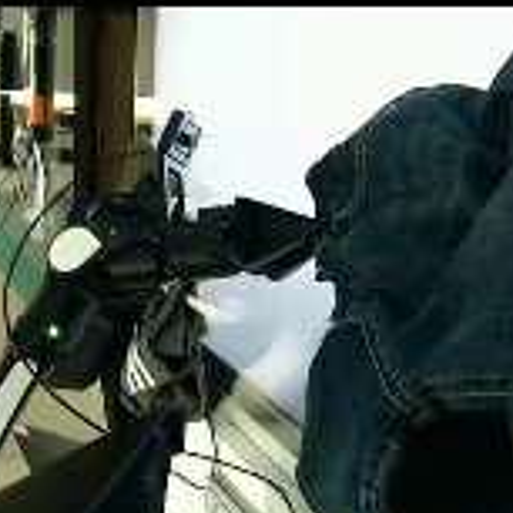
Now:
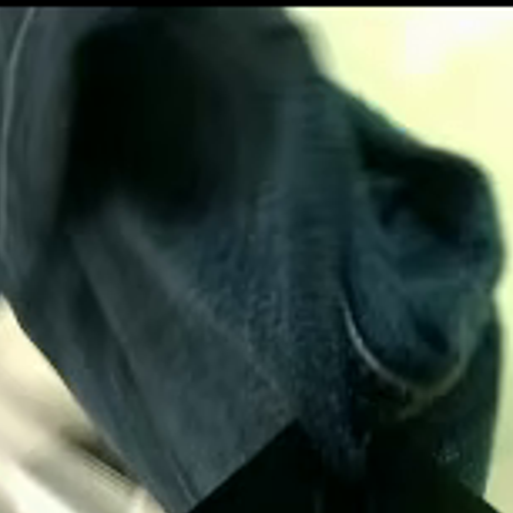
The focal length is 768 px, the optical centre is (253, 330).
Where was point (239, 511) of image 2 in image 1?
on the gripper
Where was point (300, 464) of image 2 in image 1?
on the gripper
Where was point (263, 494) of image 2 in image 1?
on the gripper
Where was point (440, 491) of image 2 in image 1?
on the gripper
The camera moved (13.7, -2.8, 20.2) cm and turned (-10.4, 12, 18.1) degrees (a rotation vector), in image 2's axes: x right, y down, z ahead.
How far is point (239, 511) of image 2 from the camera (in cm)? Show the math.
Match in image 1: it moves with the camera, so can't triangulate
Depth by eye ≈ 11.3 cm
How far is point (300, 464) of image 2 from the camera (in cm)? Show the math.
Match in image 1: it moves with the camera, so can't triangulate
Depth by eye ≈ 13.1 cm
